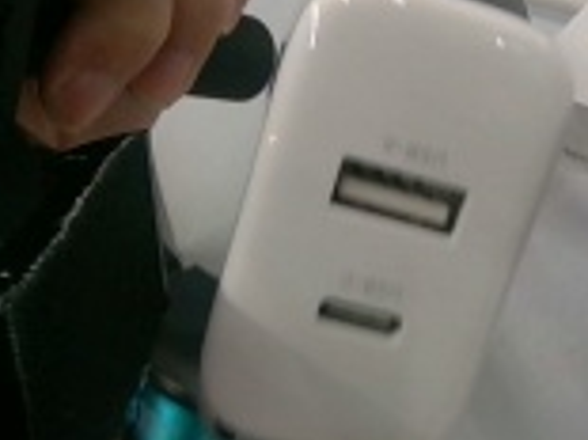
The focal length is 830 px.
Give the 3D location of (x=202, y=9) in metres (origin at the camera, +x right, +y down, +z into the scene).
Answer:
(-0.019, -0.046, 0.181)

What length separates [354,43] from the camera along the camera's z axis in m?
0.10

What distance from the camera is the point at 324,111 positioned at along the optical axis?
0.336 feet

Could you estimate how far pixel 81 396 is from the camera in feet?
0.28

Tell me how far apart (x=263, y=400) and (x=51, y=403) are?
0.124ft

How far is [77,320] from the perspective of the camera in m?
0.09

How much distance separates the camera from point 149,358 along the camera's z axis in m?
0.12

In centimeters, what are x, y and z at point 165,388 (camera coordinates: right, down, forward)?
(-1.9, 2.5, 12.5)

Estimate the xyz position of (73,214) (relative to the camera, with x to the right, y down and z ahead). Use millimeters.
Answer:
(-22, -1, 86)

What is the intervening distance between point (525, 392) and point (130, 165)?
0.463ft

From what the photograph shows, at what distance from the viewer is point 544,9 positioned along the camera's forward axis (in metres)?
0.29

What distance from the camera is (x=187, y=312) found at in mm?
120

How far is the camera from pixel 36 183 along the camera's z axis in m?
0.15

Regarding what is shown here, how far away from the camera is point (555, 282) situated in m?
0.22

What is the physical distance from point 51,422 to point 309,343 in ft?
0.13

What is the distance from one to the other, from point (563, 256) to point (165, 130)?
25.9 cm
